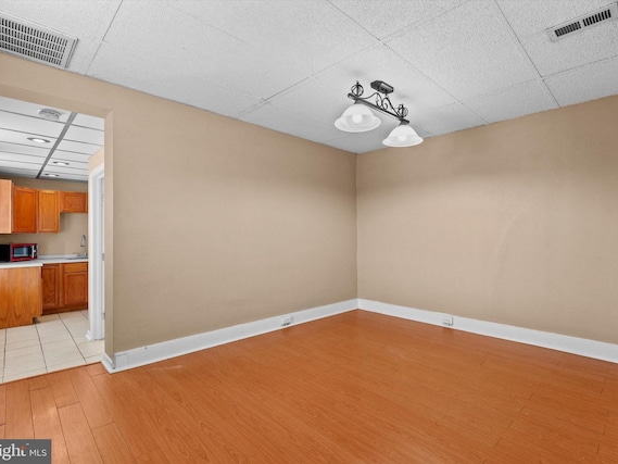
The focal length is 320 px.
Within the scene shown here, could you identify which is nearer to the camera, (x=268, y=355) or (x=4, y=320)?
(x=268, y=355)

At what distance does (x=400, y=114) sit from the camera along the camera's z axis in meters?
3.65

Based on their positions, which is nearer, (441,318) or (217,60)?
(217,60)

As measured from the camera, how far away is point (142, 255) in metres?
3.33

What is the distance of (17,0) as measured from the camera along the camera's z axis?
2.03 meters

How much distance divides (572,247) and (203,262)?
4155mm

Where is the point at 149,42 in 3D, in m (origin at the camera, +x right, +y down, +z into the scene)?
(-1.19, -1.42, 2.46)

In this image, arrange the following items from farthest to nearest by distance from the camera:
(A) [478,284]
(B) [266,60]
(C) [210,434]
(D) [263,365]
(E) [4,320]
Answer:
(E) [4,320] → (A) [478,284] → (D) [263,365] → (B) [266,60] → (C) [210,434]

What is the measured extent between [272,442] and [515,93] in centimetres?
380

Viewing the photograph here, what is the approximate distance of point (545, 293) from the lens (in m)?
3.57

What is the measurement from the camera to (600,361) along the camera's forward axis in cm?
314

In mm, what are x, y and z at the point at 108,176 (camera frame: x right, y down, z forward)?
(-1978, -548, 3262)

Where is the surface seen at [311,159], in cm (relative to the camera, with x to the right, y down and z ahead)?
(4, -114, 499)

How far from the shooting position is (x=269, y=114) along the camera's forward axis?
3.89 metres

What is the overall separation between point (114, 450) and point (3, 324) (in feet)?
14.4

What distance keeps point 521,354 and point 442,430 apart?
6.16 ft

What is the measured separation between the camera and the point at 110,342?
3205 mm

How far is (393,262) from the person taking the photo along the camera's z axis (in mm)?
5093

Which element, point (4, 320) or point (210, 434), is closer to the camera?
point (210, 434)

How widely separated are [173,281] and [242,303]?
928 millimetres

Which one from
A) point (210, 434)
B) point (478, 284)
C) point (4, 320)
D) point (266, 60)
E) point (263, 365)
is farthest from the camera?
point (4, 320)

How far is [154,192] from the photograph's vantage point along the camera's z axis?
11.2 ft

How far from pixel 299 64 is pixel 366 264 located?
3.59 m
